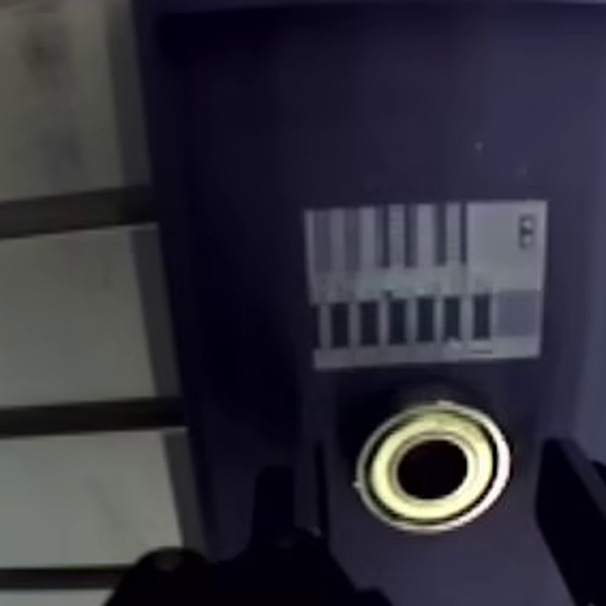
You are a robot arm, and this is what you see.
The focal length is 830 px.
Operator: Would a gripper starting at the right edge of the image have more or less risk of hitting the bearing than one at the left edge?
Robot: more
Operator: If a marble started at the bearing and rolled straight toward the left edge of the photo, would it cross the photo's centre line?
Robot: yes
